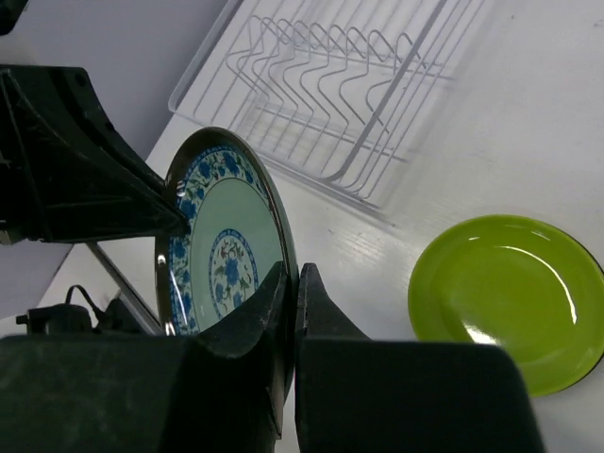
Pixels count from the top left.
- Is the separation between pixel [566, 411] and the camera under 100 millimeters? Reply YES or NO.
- NO.
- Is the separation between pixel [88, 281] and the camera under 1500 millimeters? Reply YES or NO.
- YES.
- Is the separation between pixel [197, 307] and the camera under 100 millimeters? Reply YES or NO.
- NO.
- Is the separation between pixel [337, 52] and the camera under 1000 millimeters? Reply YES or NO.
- YES.
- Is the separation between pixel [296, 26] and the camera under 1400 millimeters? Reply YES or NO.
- YES.
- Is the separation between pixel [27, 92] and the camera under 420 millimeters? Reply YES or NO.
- YES.
